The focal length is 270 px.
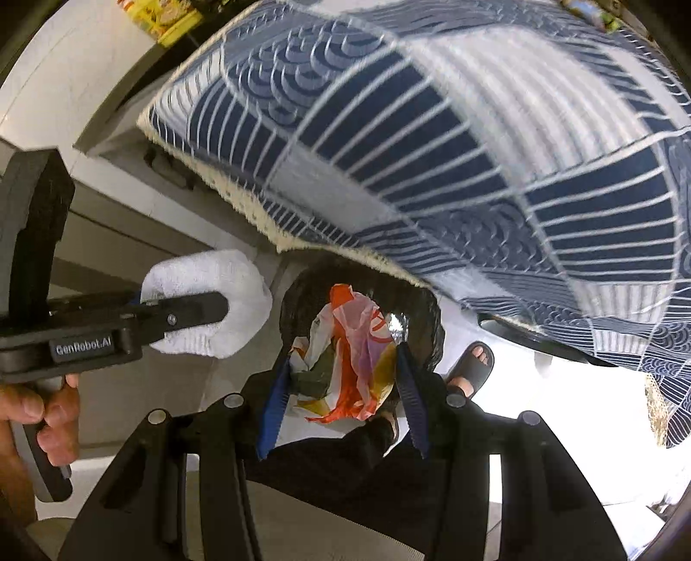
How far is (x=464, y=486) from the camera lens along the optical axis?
4.3 centimetres

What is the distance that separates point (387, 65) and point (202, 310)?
0.147 m

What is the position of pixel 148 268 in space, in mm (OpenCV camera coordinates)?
(-610, -56, 677)

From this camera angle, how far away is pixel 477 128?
0.072 metres

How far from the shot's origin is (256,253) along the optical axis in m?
1.117

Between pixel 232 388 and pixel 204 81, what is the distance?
116.8cm

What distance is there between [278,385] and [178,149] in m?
0.228

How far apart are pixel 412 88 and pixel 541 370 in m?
1.008

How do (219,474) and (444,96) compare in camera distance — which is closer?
(219,474)

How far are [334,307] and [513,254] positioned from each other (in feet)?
0.337

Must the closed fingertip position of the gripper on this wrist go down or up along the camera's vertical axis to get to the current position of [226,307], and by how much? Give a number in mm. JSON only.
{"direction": "up", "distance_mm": 24}

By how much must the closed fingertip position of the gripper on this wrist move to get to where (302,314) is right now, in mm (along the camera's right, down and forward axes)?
(-70, 13, 324)

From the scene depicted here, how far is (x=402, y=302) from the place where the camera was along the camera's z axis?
1.502ft

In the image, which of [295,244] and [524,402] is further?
[524,402]

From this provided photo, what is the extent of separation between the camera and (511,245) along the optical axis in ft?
0.383

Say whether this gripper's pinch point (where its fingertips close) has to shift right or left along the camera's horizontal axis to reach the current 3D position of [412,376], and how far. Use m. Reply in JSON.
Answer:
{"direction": "right", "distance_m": 0.024}

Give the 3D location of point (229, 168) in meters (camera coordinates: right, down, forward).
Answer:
(-0.092, -0.096, 0.187)

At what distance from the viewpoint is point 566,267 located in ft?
0.333

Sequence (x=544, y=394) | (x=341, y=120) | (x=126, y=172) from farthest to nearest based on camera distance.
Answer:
(x=544, y=394) > (x=126, y=172) > (x=341, y=120)

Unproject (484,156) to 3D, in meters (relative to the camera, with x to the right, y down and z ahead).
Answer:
(0.053, -0.048, 0.079)

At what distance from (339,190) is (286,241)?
0.932 ft

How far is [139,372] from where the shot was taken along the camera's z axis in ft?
2.384

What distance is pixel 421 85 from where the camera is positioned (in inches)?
2.81

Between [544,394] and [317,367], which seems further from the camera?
[544,394]

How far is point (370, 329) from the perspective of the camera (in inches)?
4.24

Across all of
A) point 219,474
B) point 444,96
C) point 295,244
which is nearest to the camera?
point 219,474

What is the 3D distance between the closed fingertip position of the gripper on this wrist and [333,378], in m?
0.032
